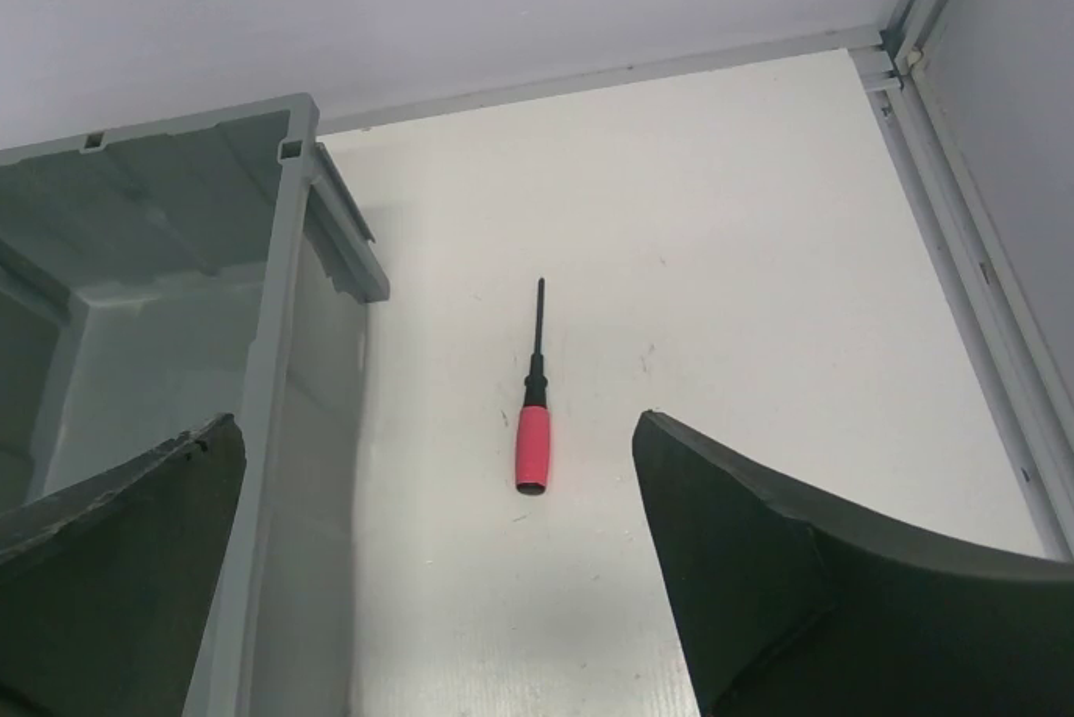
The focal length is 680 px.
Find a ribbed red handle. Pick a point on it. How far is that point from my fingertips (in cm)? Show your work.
Where the fingertips would meet: pixel (439, 429), depth ≈ 14.9 cm
Ribbed red handle: pixel (534, 416), depth ≈ 43.7 cm
Forward = object depth − fingertip depth = 43.7 − 14.9 = 28.8 cm
Right of the fingertips ≈ 5.9 cm
Down from the fingertips ≈ 2.6 cm
Straight-line distance = √(forward² + right² + down²) = √(28.8² + 5.9² + 2.6²) = 29.5 cm
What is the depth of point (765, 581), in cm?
8.9
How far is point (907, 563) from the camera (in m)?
0.067
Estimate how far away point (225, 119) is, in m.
0.402
